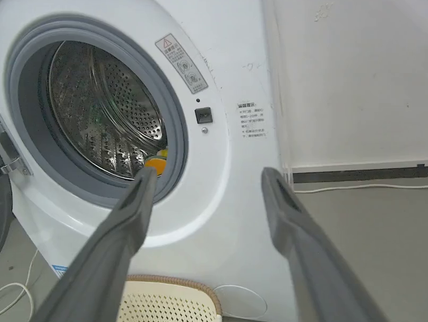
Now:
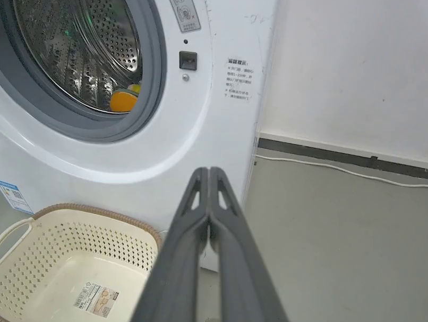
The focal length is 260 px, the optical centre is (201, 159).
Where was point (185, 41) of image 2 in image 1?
[197, 100]
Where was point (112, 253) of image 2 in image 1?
[171, 321]
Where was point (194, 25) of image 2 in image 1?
[201, 85]
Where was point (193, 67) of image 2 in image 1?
[209, 120]
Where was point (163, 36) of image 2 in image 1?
[178, 101]
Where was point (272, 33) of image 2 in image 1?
[270, 73]
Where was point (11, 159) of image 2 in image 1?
[64, 241]
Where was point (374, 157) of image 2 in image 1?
[420, 165]
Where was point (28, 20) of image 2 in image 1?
[65, 117]
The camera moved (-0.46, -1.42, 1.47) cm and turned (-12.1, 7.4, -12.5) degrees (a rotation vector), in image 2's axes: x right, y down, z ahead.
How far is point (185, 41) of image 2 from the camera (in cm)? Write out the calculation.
Match in image 1: (197, 100)
Lens distortion: small
With the camera's turn undone = (197, 100) rotated by (12.1, -7.4, 12.5) degrees = (182, 35)
Disparity in y = 35 - 41 = -6 px, too small to triangulate
Depth by eye: about 31.2 cm
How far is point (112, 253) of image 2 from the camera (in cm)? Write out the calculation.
Match in image 1: (171, 321)
Lens distortion: small
With the camera's turn undone = (171, 321) rotated by (12.1, -7.4, 12.5) degrees = (114, 244)
Disparity in y = 244 - 253 = -9 px, too small to triangulate
Depth by eye: about 61.0 cm
